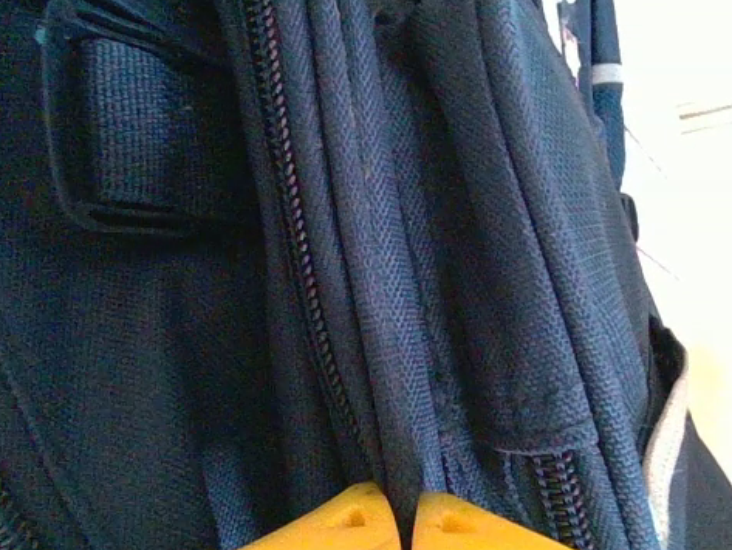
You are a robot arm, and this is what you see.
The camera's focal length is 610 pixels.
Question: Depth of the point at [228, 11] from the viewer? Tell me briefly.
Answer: It's about 9.8 centimeters away.

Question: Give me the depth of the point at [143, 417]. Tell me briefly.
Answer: Depth: 10.3 centimeters.

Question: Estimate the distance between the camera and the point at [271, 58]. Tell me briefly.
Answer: Approximately 9.5 centimeters.

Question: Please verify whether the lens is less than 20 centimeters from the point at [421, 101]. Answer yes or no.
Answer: Yes

